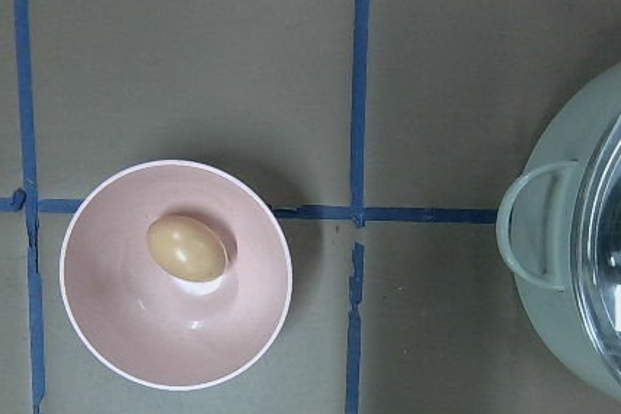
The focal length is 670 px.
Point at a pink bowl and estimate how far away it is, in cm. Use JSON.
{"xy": [169, 333], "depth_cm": 49.3}
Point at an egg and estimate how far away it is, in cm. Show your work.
Location: (185, 249)
Opposite edges: (149, 248), (224, 248)
Size in the image = 224 - 149 = 75 px
True size ≈ 5.2 cm
Distance from the camera = focal length · true size / size in the image = 670 · 5.2 / 75 = 46.5 cm
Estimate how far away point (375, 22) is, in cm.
47.1
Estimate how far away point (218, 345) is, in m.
0.484
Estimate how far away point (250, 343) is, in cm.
46.7
